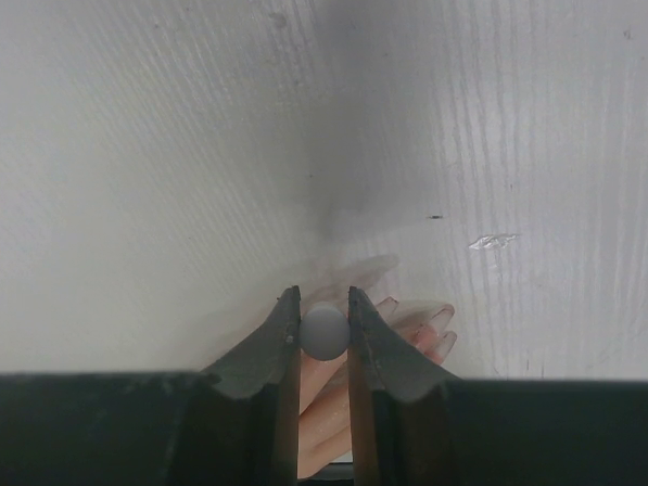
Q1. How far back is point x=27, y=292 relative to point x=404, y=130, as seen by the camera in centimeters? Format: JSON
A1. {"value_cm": 7.8}

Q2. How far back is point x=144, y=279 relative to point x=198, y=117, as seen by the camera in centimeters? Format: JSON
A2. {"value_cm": 5.2}

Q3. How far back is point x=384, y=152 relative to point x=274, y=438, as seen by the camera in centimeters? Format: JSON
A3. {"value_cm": 8.1}

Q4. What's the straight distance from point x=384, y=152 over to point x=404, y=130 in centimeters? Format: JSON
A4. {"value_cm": 1.0}

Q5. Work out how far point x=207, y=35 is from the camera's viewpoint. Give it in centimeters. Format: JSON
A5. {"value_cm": 12.8}

